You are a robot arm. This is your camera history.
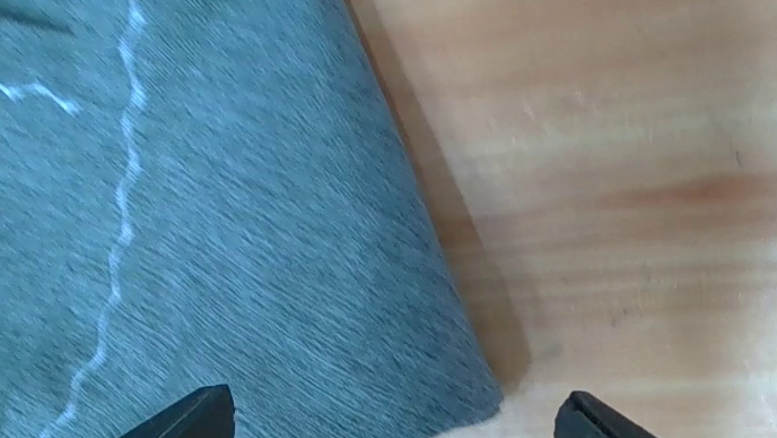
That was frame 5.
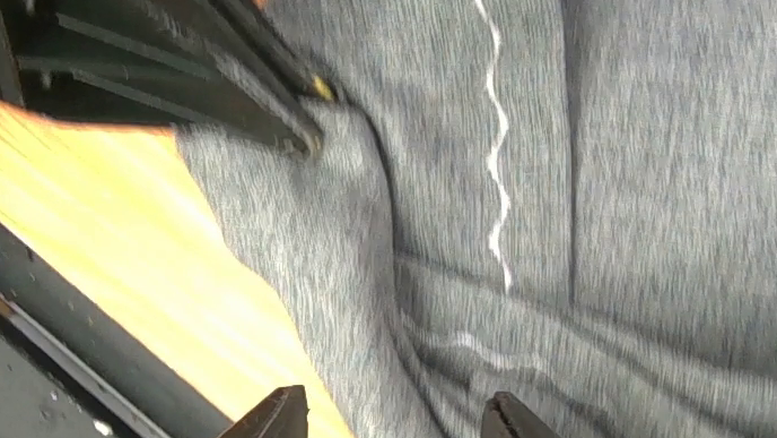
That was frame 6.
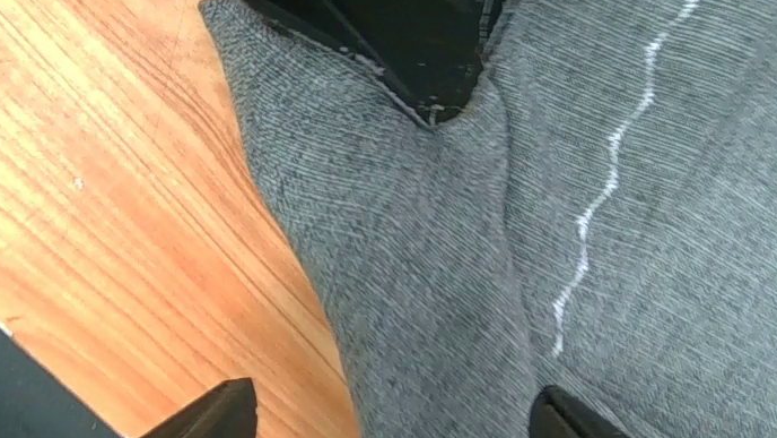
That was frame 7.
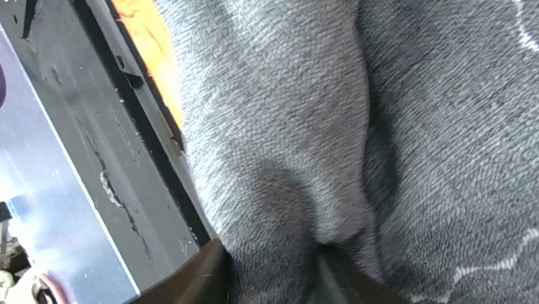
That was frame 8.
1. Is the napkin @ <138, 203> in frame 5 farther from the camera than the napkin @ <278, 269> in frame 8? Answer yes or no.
yes
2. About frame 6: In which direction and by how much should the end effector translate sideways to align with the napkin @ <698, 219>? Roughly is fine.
9 centimetres right
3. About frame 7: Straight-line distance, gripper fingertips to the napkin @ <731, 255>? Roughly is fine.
12 centimetres
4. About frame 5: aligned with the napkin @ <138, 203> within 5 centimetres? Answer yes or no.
no
